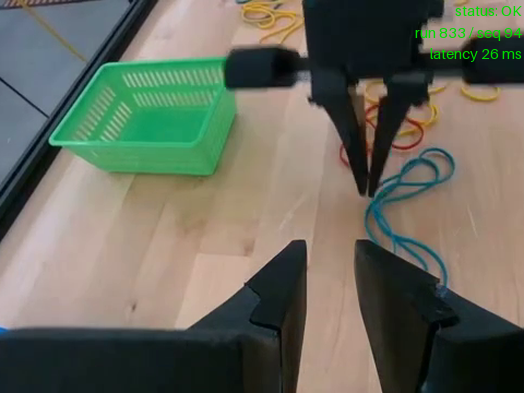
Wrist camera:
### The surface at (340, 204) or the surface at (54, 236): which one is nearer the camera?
The surface at (340, 204) is nearer.

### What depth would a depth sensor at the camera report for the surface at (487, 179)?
About 26.2cm.

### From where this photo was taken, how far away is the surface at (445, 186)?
Looks like 26.8cm.

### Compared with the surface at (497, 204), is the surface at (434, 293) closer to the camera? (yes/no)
yes

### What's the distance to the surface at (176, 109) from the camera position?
I'd estimate 39.7cm.

